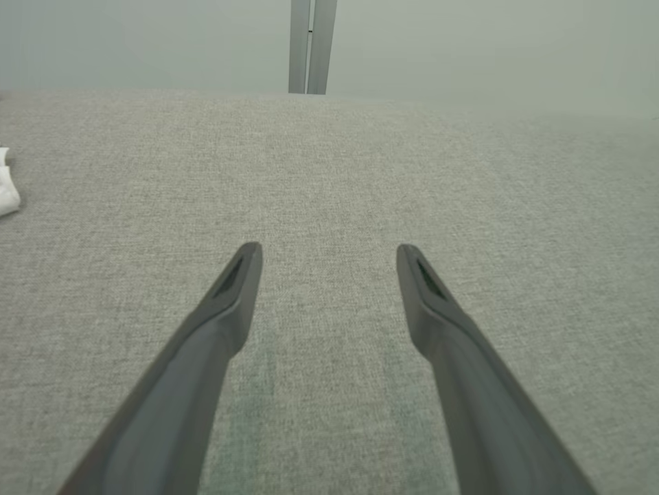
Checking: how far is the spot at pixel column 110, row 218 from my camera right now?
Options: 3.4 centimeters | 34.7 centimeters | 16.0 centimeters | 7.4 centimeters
16.0 centimeters
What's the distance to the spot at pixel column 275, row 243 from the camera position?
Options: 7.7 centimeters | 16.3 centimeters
16.3 centimeters
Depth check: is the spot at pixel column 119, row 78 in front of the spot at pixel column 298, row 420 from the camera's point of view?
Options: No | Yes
No
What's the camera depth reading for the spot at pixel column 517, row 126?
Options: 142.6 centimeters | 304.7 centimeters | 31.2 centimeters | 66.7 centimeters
31.2 centimeters
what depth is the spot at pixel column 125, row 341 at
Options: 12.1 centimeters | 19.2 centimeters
12.1 centimeters
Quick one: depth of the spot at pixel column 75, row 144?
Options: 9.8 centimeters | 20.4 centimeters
20.4 centimeters
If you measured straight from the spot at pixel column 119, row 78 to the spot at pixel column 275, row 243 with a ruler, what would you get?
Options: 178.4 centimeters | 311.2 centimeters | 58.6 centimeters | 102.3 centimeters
58.6 centimeters
